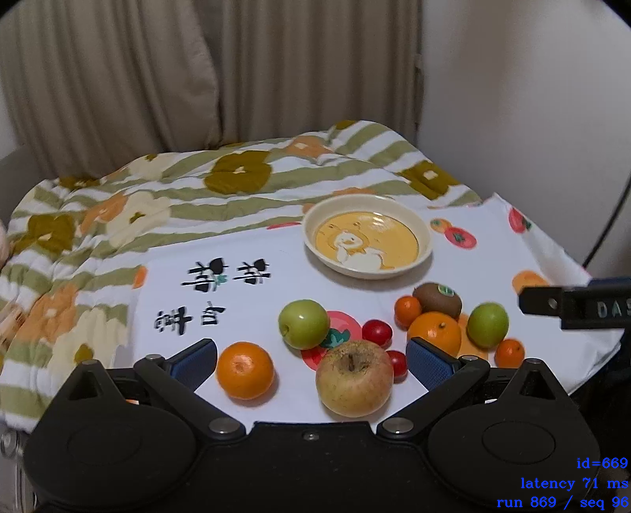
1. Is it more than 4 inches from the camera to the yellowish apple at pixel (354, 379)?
yes
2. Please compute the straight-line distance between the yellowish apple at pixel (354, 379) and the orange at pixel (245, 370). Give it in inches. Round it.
about 4 inches
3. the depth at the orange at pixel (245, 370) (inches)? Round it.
about 10 inches
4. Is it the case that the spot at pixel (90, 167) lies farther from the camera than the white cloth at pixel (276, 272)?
yes
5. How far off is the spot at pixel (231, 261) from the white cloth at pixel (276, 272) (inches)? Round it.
about 3 inches
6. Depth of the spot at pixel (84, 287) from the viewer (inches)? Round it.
about 26 inches
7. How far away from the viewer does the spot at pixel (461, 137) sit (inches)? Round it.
about 43 inches
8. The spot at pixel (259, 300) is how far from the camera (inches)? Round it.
about 15 inches
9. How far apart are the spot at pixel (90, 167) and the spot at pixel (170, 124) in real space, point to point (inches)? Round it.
about 22 inches
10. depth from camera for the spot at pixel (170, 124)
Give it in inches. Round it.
about 43 inches
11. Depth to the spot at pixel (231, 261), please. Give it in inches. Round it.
about 17 inches
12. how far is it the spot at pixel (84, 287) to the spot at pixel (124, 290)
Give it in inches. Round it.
about 7 inches
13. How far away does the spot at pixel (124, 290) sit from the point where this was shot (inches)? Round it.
about 26 inches
